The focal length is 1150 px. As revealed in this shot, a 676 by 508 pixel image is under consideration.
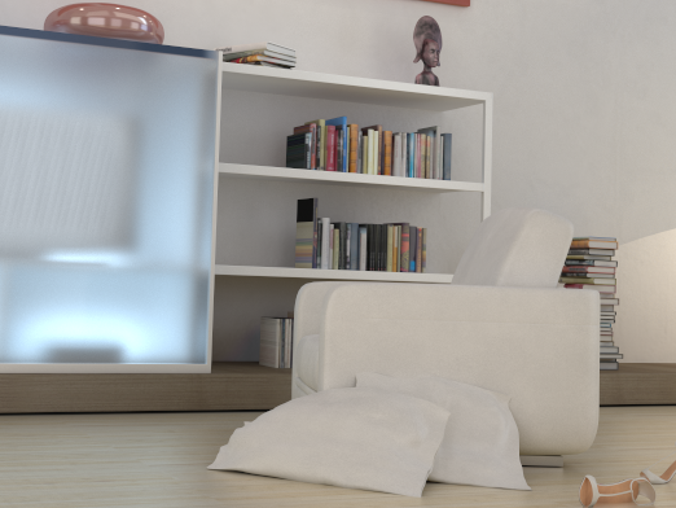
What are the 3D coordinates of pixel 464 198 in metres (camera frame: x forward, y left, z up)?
(6.36, -0.69, 0.30)

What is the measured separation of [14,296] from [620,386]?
3.08 meters

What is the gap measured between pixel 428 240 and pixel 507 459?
9.21 feet

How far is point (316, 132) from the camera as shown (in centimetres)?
550

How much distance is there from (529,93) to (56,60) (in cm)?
298

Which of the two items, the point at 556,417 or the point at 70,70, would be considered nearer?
the point at 556,417

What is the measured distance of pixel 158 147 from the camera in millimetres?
4810

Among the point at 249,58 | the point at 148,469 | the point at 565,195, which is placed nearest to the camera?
the point at 148,469

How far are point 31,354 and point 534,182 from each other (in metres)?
3.19

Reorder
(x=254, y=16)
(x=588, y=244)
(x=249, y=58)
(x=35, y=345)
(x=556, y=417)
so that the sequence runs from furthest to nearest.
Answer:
(x=588, y=244) → (x=254, y=16) → (x=249, y=58) → (x=35, y=345) → (x=556, y=417)

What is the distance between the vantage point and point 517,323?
371cm

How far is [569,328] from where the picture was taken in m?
3.74

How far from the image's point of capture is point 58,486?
3071 mm

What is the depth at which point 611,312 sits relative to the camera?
6.25 metres

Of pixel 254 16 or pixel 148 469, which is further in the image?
pixel 254 16

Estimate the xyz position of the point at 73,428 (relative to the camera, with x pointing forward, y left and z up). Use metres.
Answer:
(4.22, 0.98, -0.64)

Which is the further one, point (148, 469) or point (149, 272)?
point (149, 272)

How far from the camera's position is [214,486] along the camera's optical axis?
319cm

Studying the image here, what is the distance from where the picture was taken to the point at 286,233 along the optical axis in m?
5.85

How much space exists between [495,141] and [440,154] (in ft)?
2.42

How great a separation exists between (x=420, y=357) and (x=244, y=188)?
230cm

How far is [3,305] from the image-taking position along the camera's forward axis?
450cm

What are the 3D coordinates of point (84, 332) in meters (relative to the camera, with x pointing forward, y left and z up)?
(4.66, 1.04, -0.32)
